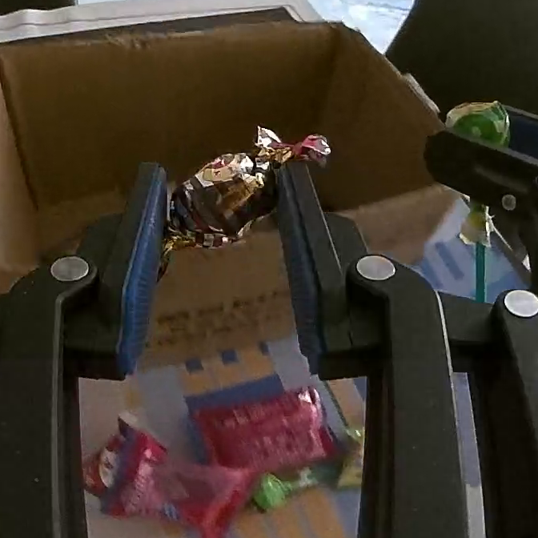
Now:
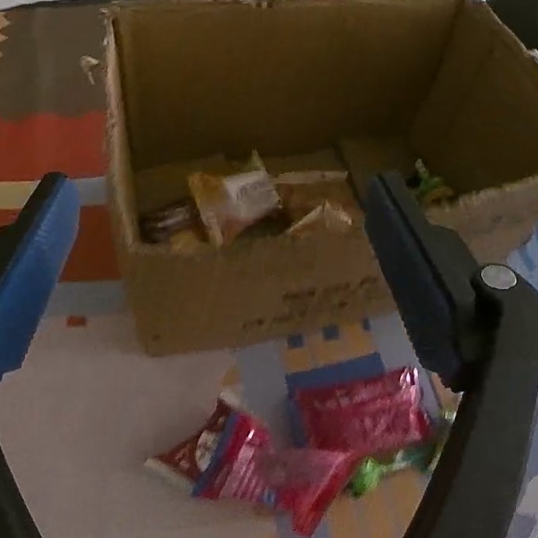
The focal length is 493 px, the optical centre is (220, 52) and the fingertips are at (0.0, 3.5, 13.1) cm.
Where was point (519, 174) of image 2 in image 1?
[397, 190]
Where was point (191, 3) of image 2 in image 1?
[71, 47]
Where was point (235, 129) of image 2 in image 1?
[126, 165]
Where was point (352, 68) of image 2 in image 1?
[233, 103]
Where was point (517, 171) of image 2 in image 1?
[396, 188]
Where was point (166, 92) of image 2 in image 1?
[55, 132]
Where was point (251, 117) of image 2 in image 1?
[140, 153]
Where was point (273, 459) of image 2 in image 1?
[173, 475]
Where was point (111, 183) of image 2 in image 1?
out of view
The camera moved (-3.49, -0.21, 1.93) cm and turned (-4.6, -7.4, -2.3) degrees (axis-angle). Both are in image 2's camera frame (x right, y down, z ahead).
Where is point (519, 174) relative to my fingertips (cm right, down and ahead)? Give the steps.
Same point in image 1: (397, 190)
Lens distortion: too large to triangulate
Depth ≈ 25.2 cm
Right of the camera ≈ 18.0 cm
Down from the camera ≈ 7.4 cm
Offset = (right, down, depth) - fingertips = (18.0, 7.4, 25.2) - (0.0, 3.5, 13.1) = (18.0, 3.9, 12.1) cm
If I closed now, would that point be between the fingertips? no
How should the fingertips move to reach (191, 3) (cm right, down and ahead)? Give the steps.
Same point in image 1: (71, 47)
Lens distortion: too large to triangulate
Depth ≈ 26.5 cm
Right of the camera = (x - centre x) × depth / focal length = (191 - 220) × 26.5 / 493 = -1.6 cm
Down from the camera = (y - centre y) × depth / focal length = (3 - 52) × 26.5 / 493 = -2.6 cm
Offset = (right, down, depth) - fingertips = (-1.6, -2.6, 26.5) - (0.0, 3.5, 13.1) = (-1.6, -6.1, 13.4) cm
If I closed now, would that point be between the fingertips? no
